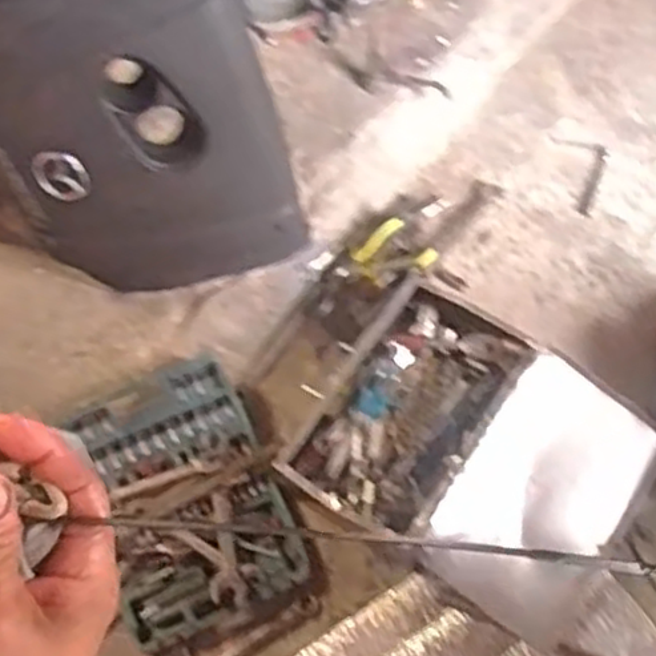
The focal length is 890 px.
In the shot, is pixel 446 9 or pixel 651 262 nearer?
pixel 651 262

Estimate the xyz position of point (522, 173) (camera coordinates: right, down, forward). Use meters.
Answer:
(0.364, -0.288, 1.659)

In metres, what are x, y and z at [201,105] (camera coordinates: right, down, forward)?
(-0.183, -0.321, 1.309)

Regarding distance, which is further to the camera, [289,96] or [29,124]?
[289,96]

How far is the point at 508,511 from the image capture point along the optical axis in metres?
1.25

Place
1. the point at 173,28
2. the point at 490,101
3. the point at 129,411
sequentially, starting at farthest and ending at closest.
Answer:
the point at 490,101 > the point at 129,411 > the point at 173,28

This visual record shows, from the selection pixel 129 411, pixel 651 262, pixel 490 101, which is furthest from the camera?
pixel 490 101

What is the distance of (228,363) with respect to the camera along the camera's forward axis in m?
1.50

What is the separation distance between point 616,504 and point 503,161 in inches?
27.60

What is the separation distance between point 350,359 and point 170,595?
0.45m

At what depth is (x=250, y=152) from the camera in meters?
1.37

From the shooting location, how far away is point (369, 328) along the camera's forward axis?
143.5 cm

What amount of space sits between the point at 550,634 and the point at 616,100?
3.363 feet

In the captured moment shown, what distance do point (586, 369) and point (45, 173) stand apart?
2.916ft

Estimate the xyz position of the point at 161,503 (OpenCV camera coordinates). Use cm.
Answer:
(-25.1, 26.5, 133.8)

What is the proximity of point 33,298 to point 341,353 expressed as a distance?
53.6 centimetres

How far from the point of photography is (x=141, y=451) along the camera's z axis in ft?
4.54

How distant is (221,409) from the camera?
141.1 centimetres

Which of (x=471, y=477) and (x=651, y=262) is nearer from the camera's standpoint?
(x=471, y=477)

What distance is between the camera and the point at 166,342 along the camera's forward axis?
4.913 feet

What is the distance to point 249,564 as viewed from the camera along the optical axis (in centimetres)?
129.8

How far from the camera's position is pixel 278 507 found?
133.7 cm

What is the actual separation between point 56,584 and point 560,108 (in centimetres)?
156.3
